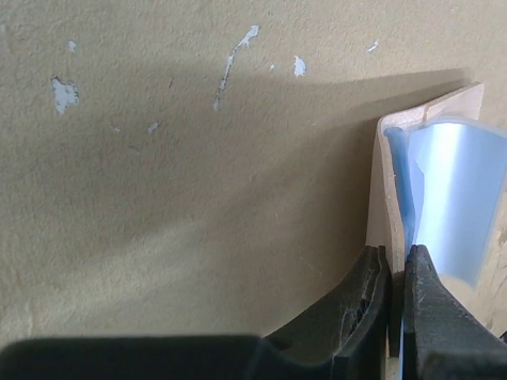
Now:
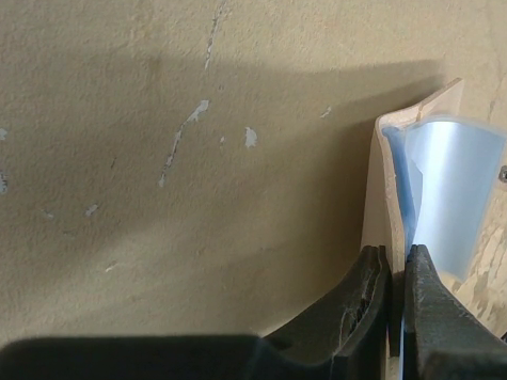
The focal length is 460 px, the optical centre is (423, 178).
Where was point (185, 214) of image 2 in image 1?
[238, 139]
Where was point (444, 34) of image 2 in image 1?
out of view
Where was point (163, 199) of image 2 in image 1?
[218, 122]
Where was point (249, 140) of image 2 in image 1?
[298, 69]
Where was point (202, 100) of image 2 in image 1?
[252, 25]
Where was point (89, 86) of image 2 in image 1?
[146, 4]
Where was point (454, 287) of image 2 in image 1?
[500, 239]
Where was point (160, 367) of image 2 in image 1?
on the gripper
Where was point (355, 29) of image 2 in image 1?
out of view
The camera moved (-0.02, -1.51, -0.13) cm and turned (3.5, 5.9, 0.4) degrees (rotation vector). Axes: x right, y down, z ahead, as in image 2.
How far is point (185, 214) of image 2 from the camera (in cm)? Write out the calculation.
Same point in image 1: (238, 139)
Lens distortion: small
Corrected for the turn = (238, 139) rotated by (-3.5, -5.9, -0.4) degrees = (181, 168)
Shift in y = 168 - 214 = -46 px
Pixels from centre = 168 - 178 = -10 px
Depth = (focal length * move down - pixels from centre * move ahead) / shift = (460 * (-1.51) - (-10) * (-0.13)) / (-46) = (-694.6 - 1.3) / (-46) = -695.9 / (-46) = 15.1 cm
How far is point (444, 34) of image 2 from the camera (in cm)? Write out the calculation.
Same point in image 1: out of view, so can't triangulate
Estimated depth: about 24.6 cm
